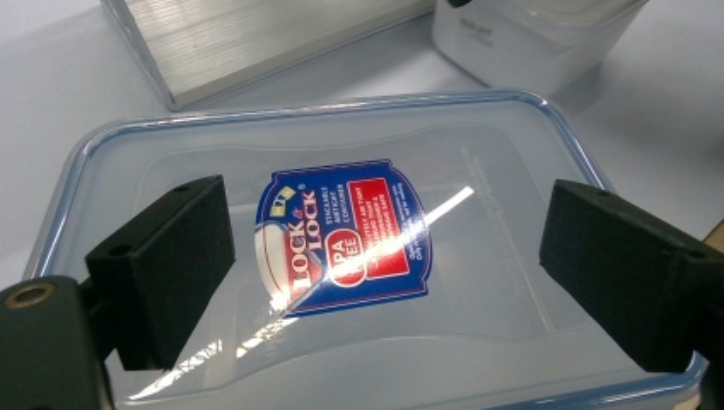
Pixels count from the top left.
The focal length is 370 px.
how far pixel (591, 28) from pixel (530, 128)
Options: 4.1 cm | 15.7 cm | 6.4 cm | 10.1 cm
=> 6.4 cm
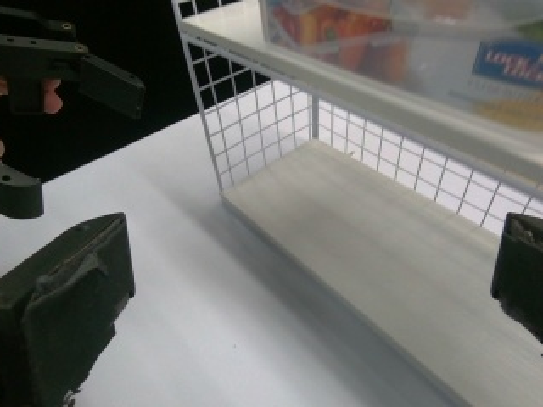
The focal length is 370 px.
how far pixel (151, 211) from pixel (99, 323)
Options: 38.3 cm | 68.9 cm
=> 38.3 cm
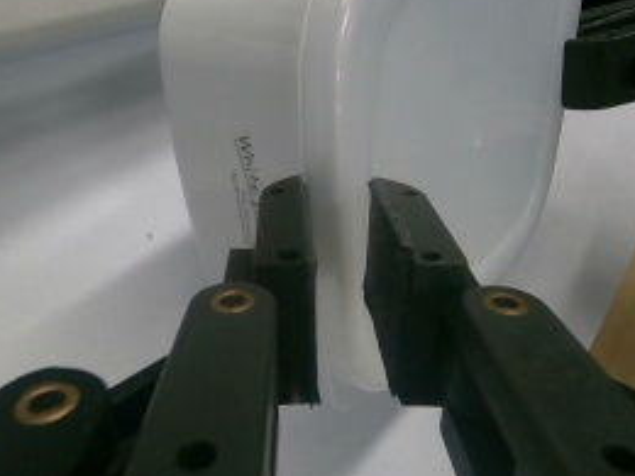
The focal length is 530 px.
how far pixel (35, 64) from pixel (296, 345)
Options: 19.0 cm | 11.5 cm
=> 19.0 cm
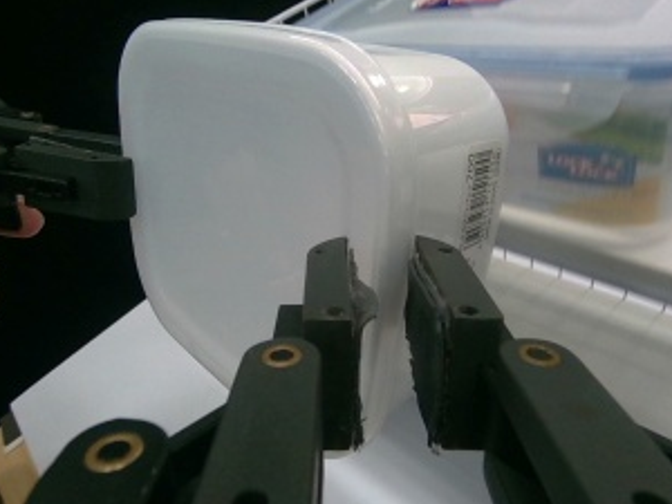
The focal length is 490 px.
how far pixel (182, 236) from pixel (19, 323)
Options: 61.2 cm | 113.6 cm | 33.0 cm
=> 113.6 cm
